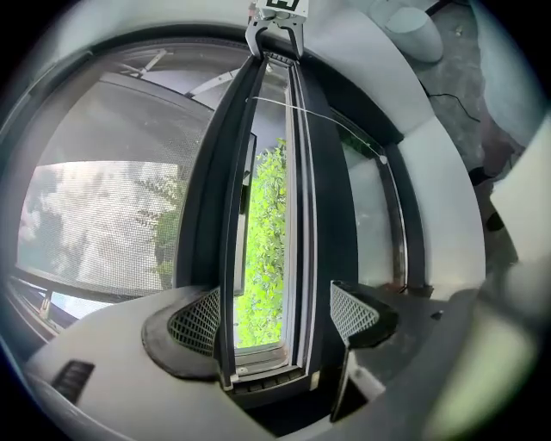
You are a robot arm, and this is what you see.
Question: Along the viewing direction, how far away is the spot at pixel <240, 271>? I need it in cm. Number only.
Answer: 40.7

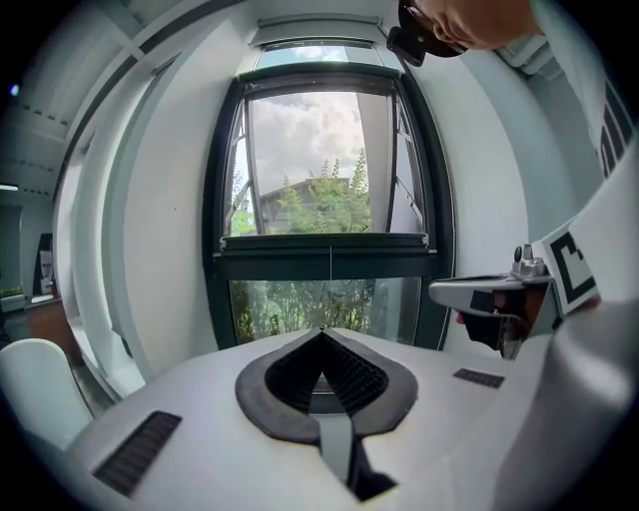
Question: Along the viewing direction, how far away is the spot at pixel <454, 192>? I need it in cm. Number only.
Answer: 35.9

